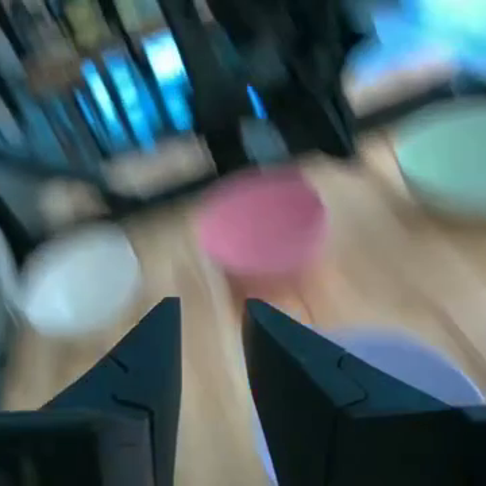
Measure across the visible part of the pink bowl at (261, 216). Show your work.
Actual size: about 15.3 cm
Edge pixels: (196, 225), (325, 219)
Size in the image = sqrt((325 - 196)^2 + (225 - 219)^2) = 129 px
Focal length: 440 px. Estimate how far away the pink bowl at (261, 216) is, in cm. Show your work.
Distance = focal length * actual size / size in the image = 440 * 15.3 / 129 = 52.2 cm
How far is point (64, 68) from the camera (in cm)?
172.9
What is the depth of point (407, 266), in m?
0.480
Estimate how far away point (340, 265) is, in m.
0.513
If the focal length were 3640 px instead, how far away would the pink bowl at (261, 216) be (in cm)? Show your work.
Distance = focal length * actual size / size in the image = 3640 * 15.3 / 129 = 431.7 cm
